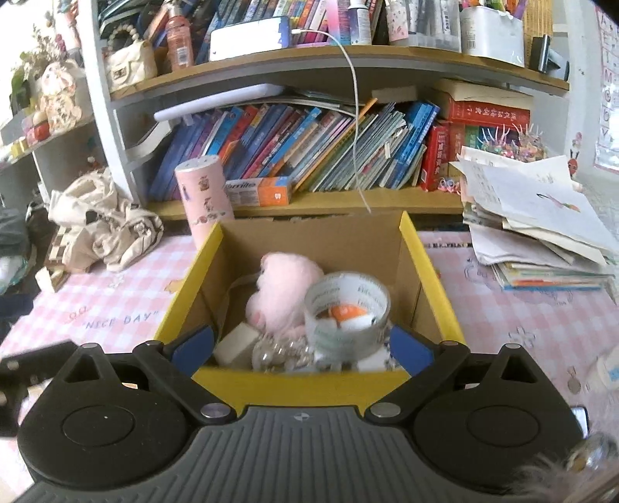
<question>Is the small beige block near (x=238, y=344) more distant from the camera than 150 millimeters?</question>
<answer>yes</answer>
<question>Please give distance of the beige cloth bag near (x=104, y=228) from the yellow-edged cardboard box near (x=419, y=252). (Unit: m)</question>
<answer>approximately 0.575 meters</answer>
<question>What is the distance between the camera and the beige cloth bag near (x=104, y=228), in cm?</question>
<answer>approximately 50.1 centimeters</answer>
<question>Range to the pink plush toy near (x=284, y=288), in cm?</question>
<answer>approximately 32.1 centimeters</answer>
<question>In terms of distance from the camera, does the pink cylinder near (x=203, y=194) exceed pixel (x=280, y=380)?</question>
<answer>yes</answer>
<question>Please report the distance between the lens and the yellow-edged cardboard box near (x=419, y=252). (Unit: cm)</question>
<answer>approximately 27.6 centimeters</answer>
